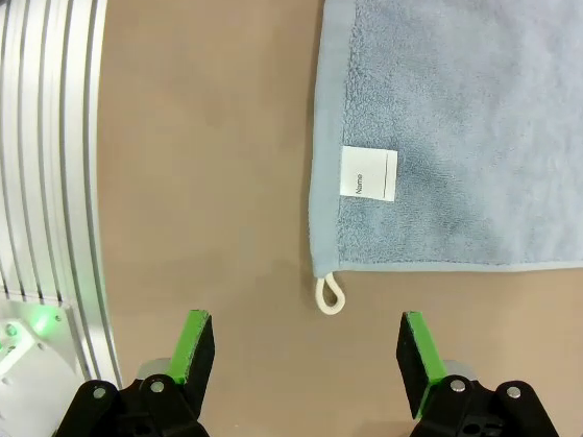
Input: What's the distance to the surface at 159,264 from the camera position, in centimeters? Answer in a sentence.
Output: Seen from the camera, the surface at 159,264 lies at a depth of 23.8 cm.
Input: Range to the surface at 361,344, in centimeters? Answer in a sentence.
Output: The estimated depth of the surface at 361,344 from the camera is 27.0 cm.
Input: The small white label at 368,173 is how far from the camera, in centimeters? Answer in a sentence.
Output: The depth of the small white label at 368,173 is 22.9 cm.
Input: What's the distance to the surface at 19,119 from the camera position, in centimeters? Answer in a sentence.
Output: Relative to the camera, the surface at 19,119 sits at a depth of 32.4 cm.
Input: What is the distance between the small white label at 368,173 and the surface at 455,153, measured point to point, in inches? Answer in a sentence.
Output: A string stretched from the small white label at 368,173 to the surface at 455,153 would measure 2.4 in.
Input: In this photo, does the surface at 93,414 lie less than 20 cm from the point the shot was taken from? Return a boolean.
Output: true
